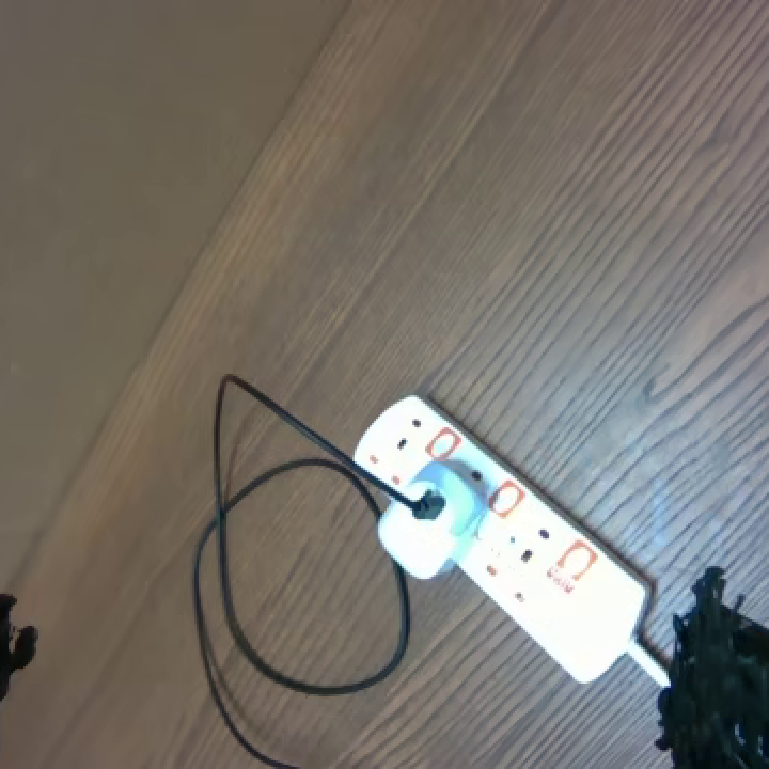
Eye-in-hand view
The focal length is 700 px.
The gap between the jaw tips and the socket strip near column 569, row 590 is about 13.5in.
Relative to the gripper, the white plug near column 426, row 543 is on the right.
The z-distance from the camera to the white plug near column 426, row 543 is 16.5in.
